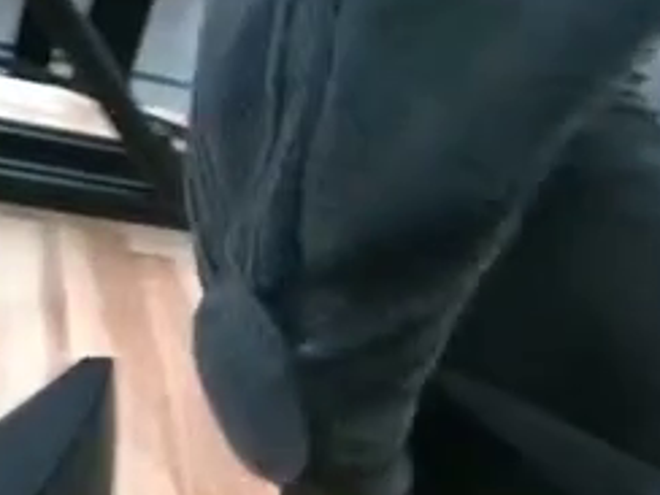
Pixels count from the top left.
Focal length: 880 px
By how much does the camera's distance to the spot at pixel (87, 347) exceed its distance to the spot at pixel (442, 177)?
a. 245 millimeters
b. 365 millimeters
b. 365 millimeters
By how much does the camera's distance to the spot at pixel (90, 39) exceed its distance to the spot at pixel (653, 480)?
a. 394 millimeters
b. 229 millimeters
a. 394 millimeters
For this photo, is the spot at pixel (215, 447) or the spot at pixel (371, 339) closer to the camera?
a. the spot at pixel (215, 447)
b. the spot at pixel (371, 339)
b. the spot at pixel (371, 339)
